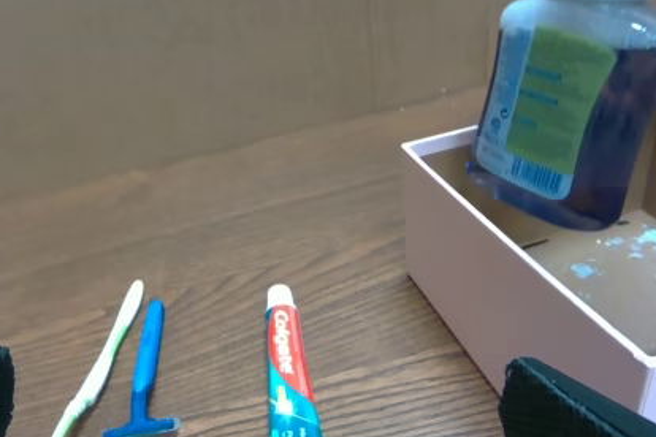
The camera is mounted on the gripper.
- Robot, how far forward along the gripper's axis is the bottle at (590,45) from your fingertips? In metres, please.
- Something like 0.156 m.
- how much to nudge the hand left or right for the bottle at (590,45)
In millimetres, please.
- About 145 mm to the right, I think.
